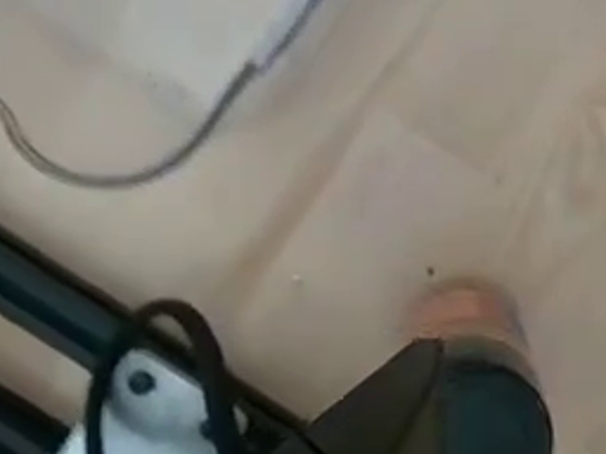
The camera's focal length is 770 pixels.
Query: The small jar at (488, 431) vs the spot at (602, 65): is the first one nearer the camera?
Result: yes
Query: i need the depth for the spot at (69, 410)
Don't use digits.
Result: twelve inches
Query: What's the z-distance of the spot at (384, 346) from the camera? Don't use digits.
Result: eleven inches
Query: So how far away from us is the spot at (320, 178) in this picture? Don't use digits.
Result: eleven inches
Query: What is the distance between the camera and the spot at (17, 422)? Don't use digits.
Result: twelve inches
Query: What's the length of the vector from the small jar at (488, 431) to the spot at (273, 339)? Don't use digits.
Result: five inches
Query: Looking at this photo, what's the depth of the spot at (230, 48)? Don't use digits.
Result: eleven inches
